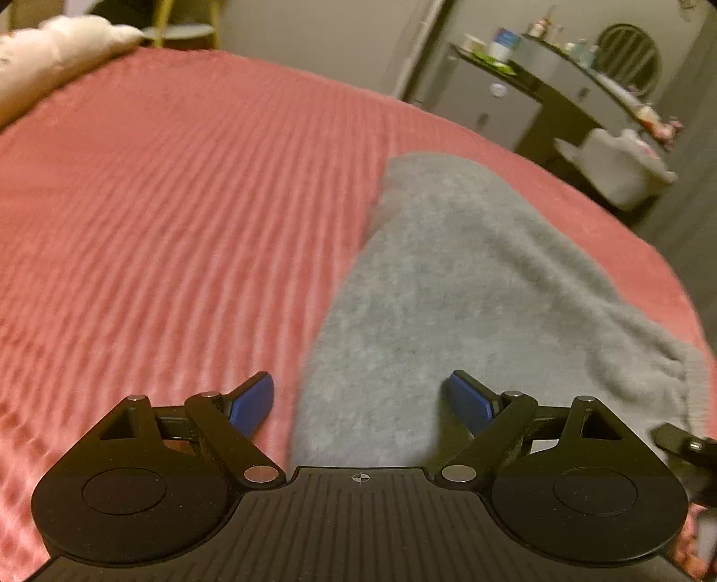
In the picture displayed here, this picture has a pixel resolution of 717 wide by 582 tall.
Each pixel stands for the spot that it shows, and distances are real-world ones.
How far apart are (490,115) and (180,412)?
57.20 inches

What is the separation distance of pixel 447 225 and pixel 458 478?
6.30 inches

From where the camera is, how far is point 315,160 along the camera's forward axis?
0.267m

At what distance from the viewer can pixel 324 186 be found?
0.823 feet

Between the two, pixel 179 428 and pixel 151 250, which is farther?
pixel 151 250

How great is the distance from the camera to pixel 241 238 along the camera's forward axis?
0.643ft

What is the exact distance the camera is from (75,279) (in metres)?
0.140

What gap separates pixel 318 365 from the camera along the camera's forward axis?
0.502ft

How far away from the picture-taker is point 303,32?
4.189 ft

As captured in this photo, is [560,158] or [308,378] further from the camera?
[560,158]

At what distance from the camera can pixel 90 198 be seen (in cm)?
17.1

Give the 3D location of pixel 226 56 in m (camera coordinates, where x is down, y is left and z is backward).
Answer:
(-0.359, 0.200, -0.370)

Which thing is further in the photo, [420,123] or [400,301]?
[420,123]

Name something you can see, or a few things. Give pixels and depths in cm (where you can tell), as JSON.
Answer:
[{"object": "grey cabinet", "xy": [493, 103], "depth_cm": 111.5}, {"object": "white pillow", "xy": [58, 49]}, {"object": "pink ribbed bedspread", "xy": [179, 202], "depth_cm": 19.5}, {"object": "grey pants", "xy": [453, 287], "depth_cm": 18.3}]

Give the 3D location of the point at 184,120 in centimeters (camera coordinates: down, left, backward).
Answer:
(-16.8, 16.8, -25.1)

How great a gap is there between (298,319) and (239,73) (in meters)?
0.366

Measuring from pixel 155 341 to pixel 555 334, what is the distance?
237 millimetres

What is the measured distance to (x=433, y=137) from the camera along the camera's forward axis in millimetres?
377
